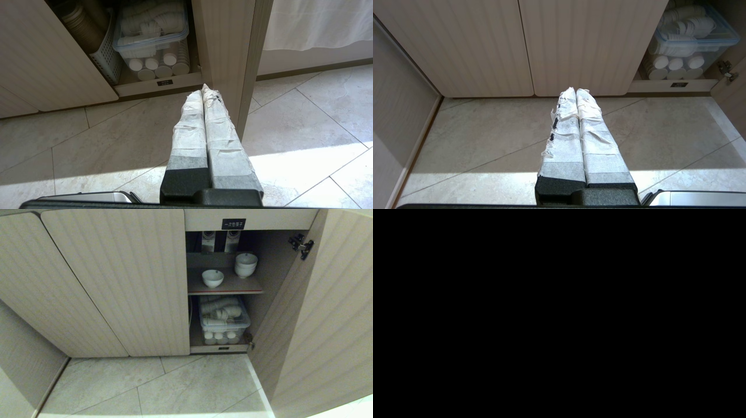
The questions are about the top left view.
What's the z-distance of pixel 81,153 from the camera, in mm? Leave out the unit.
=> 822
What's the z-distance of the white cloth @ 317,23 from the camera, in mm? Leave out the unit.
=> 587
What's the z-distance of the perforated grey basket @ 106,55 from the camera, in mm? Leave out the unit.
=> 816
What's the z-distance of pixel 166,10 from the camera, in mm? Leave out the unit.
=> 816
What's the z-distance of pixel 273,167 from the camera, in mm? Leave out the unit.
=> 679
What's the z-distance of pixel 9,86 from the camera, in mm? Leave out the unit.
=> 761
